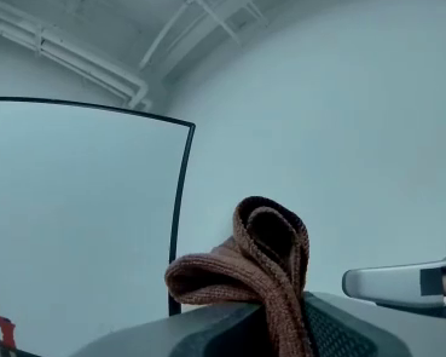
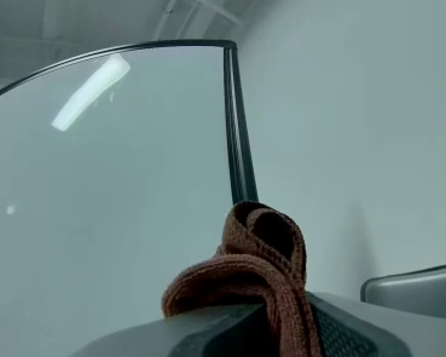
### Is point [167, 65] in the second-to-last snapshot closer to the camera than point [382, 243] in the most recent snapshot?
No.

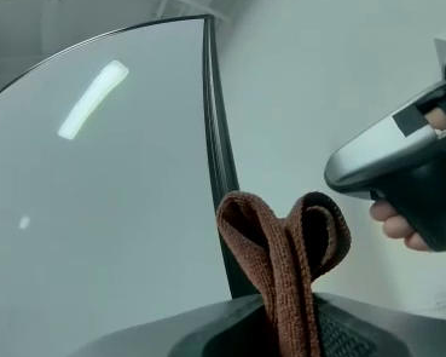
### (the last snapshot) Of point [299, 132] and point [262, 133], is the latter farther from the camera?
Yes.

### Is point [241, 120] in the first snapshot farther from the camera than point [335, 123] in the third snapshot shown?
Yes.

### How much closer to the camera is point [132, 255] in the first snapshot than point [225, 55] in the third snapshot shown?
29.6 inches.

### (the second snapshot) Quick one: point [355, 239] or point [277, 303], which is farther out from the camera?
Point [355, 239].

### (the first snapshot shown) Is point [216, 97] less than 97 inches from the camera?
Yes.

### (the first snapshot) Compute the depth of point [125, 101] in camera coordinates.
86.4 inches.

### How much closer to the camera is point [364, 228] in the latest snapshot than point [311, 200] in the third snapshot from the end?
13.0 inches.

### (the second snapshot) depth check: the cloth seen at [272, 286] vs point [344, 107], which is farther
Point [344, 107].

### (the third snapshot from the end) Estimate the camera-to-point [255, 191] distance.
33.8 inches.

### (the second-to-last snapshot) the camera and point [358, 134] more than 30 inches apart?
No.

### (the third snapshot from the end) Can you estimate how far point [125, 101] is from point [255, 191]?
84.5 inches.

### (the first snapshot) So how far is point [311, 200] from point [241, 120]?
28.3 inches.

